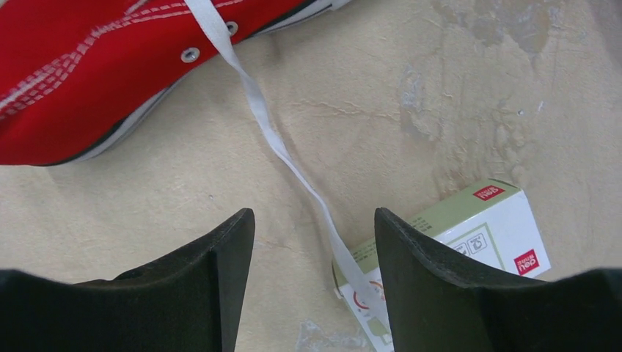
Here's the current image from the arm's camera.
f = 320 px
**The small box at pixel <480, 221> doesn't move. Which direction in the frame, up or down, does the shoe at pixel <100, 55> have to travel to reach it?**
down

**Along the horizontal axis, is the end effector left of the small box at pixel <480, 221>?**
Yes

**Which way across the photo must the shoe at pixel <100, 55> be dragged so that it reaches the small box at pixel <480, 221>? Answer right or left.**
right

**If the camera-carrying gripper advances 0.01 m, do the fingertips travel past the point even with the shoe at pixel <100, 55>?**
No

